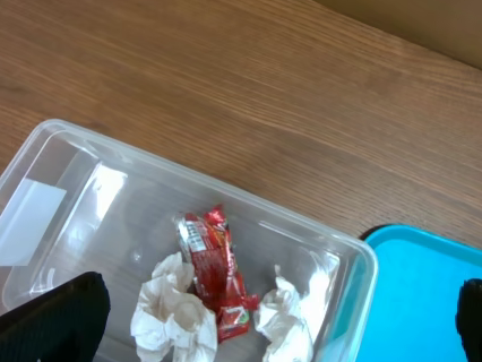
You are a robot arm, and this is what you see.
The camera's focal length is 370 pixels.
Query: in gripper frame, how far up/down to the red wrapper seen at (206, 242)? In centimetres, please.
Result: 15.7 centimetres down
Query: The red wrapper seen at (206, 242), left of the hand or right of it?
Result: left
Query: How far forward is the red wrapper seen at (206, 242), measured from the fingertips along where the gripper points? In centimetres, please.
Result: 21.8 centimetres
